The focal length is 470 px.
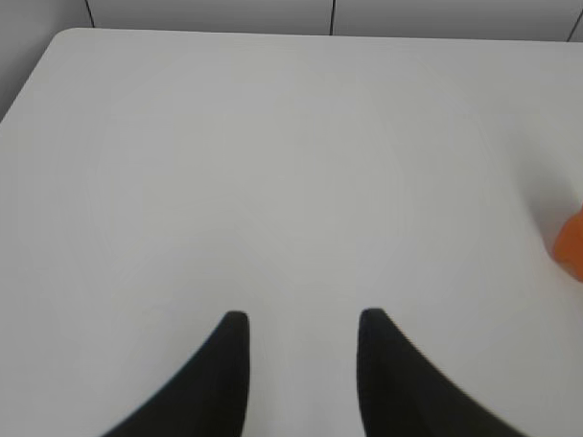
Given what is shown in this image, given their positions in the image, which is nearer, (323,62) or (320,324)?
(320,324)

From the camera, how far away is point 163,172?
0.491 m

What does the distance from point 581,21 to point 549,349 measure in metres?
0.580

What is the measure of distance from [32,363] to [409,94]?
492 millimetres

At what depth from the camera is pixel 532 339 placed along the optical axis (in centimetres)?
38.3

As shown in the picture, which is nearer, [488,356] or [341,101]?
[488,356]

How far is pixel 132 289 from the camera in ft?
1.311

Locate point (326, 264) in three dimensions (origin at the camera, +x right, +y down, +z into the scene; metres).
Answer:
(0.031, 0.041, 0.423)

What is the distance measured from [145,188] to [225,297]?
0.506ft

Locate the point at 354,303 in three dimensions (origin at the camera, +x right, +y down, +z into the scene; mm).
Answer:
(53, 71, 398)

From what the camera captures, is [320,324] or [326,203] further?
[326,203]

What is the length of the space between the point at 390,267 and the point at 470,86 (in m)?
0.318

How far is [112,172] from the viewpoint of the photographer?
1.603ft

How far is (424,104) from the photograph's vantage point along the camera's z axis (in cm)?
57.9

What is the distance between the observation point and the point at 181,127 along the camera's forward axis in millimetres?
536

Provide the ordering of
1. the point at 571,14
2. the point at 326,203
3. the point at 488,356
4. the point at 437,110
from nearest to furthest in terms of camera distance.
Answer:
1. the point at 488,356
2. the point at 326,203
3. the point at 437,110
4. the point at 571,14

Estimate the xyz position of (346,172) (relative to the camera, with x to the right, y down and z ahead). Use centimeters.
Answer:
(5.9, -4.8, 49.8)

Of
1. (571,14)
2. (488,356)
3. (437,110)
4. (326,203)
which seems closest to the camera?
(488,356)

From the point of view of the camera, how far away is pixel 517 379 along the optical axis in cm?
36.2

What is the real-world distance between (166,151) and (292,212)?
0.524 feet

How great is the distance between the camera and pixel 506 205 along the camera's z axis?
0.476m

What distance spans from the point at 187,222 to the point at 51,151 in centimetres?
18.2

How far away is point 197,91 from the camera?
1.912 feet
